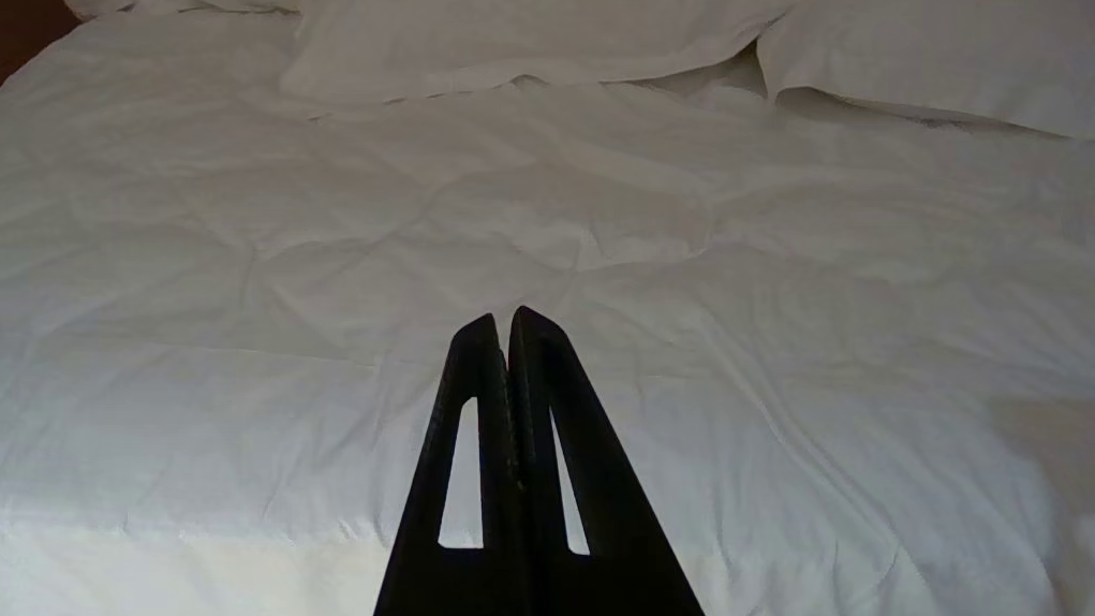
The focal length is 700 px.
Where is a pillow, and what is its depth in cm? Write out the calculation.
Pixel: (411, 33)
Edges: (299, 36), (756, 36)
Apparent span = 756 - 299 = 457 px
Physical span: about 59.2 cm
Distance = focal length * physical span / apparent span = 700 * 59.2 / 457 = 90.7 cm
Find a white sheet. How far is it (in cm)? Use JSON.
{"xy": [105, 328], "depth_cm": 60.3}
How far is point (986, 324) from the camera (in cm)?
57.7
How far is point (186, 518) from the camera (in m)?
0.49
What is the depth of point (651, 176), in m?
0.76
